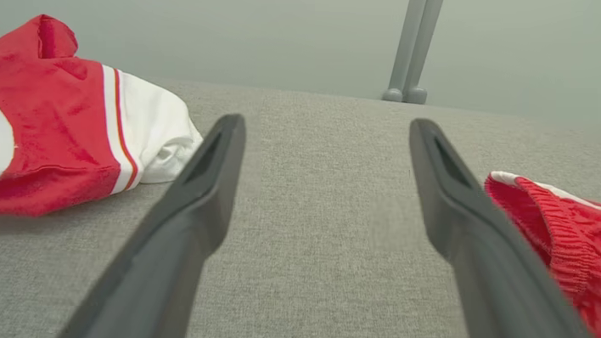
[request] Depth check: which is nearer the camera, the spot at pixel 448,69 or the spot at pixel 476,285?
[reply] the spot at pixel 476,285
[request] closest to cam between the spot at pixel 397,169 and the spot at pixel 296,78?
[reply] the spot at pixel 397,169
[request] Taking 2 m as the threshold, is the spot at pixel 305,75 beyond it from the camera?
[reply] nope
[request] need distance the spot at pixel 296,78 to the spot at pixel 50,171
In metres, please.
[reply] 0.557 m
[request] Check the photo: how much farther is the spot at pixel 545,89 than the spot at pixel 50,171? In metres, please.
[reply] 0.565 m
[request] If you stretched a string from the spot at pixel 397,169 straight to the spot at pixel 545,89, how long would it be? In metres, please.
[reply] 0.646 m
